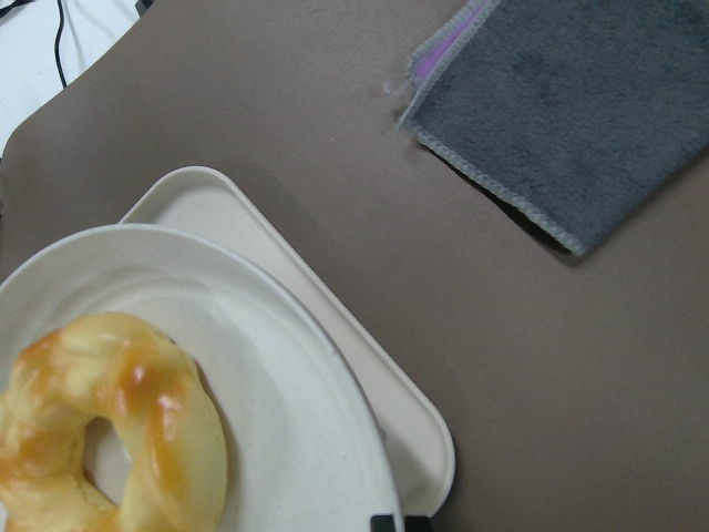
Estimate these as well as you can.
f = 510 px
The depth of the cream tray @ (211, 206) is 28.7 centimetres.
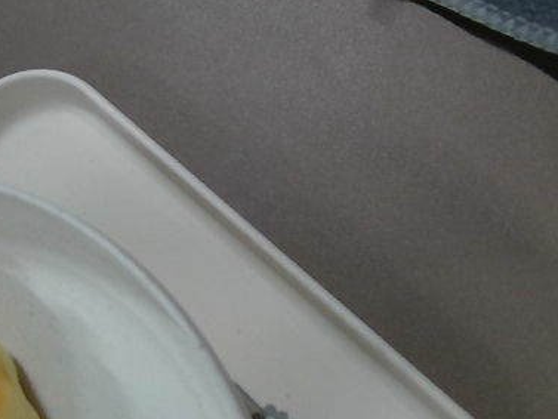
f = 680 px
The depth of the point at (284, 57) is 22.1 centimetres.
